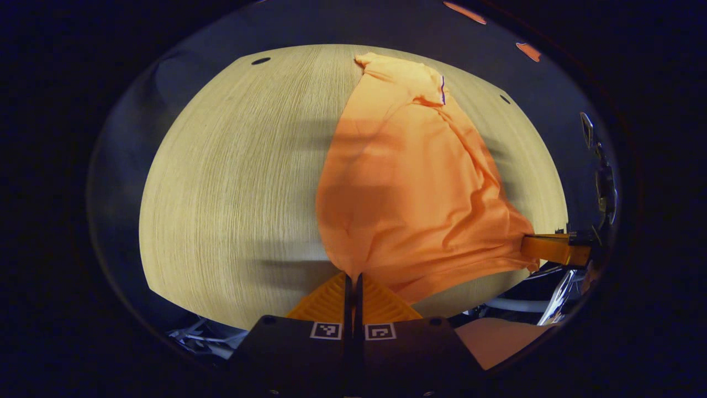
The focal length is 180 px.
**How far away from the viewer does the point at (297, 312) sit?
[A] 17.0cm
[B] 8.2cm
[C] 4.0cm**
B

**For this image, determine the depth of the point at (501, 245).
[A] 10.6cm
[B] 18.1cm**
B

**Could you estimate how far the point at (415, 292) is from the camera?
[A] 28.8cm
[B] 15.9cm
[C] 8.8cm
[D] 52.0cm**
B

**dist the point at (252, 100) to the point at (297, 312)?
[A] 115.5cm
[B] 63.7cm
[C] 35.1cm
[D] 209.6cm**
C

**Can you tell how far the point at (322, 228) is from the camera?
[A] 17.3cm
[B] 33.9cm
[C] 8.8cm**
A

